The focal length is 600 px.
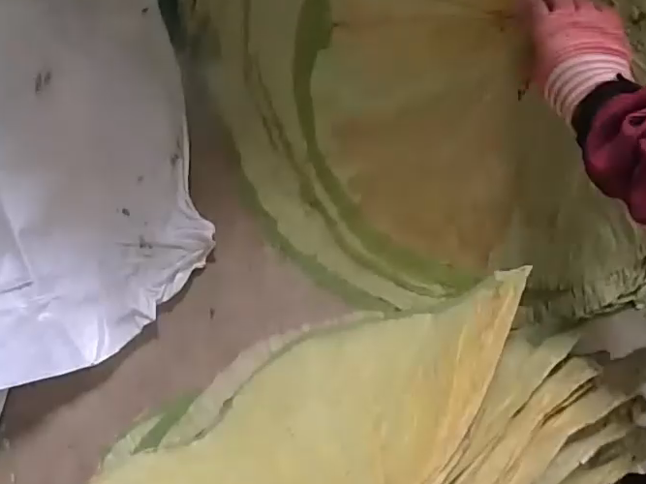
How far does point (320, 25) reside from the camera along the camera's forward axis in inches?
23.88

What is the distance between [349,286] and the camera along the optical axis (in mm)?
653

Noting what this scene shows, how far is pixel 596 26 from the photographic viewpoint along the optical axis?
434 mm

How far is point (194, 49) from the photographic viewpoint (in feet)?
2.33

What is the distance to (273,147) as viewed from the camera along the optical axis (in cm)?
68.4

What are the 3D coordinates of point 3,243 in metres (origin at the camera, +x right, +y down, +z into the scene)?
(-0.405, -0.010, 0.680)

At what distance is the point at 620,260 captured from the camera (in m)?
0.57

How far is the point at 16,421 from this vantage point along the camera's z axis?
69.9 cm

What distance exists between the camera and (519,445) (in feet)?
1.33

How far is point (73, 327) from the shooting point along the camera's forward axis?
0.66 meters
